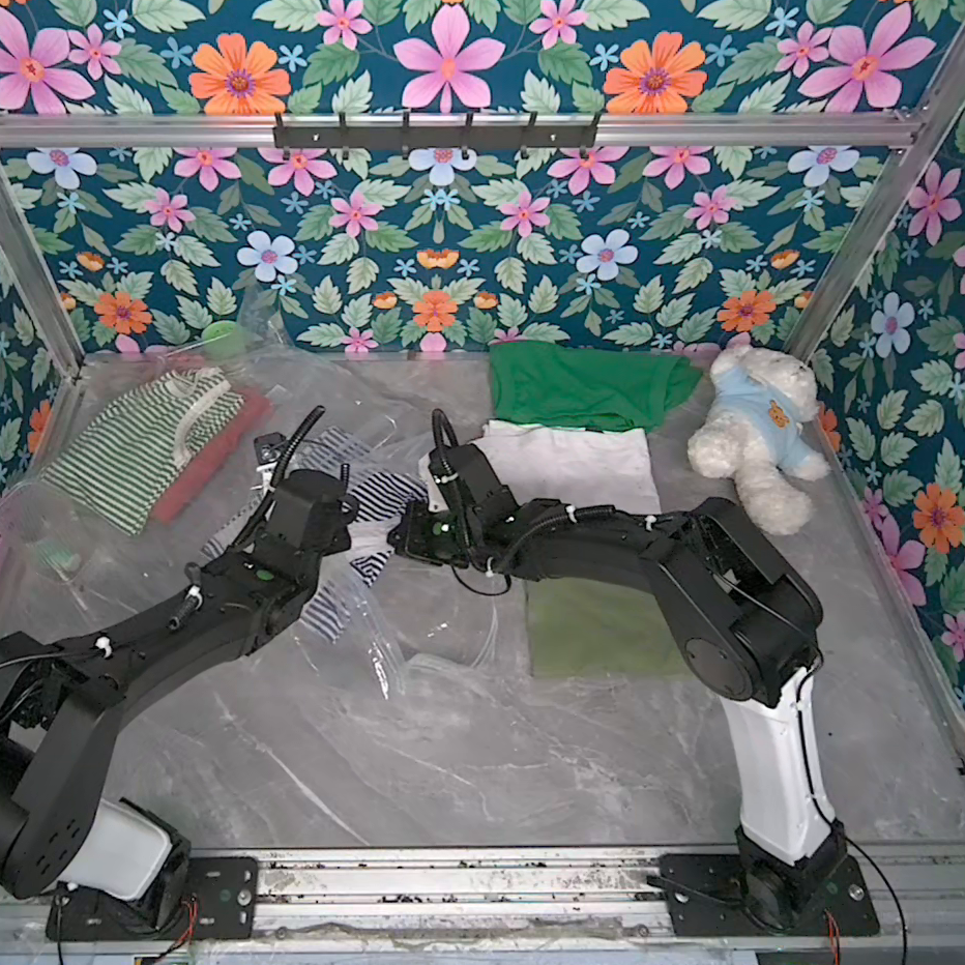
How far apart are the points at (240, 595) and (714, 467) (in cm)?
63.7
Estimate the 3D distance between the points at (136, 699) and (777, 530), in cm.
81.8
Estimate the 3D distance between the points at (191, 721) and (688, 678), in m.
0.56
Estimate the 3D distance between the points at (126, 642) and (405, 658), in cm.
34.4
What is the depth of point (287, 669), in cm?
90.8
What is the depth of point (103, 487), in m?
1.02
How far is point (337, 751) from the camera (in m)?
0.85
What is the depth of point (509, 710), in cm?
87.4
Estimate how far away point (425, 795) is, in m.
0.82
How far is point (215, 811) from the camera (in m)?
0.81
